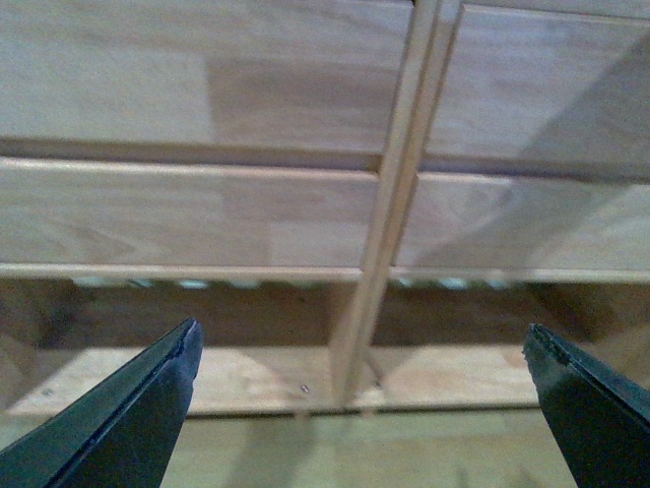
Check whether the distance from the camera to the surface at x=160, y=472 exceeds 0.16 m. No
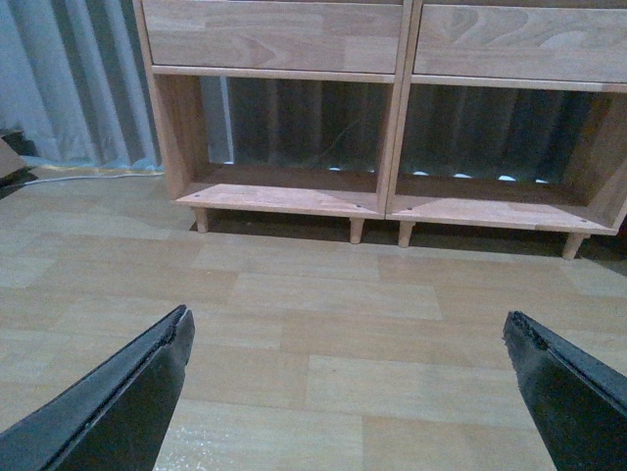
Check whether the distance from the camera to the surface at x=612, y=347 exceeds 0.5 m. Yes
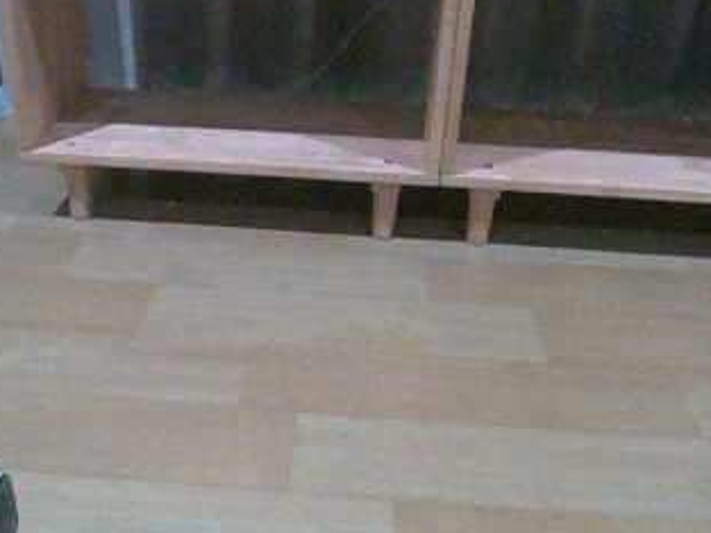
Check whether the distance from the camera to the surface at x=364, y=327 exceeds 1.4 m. No
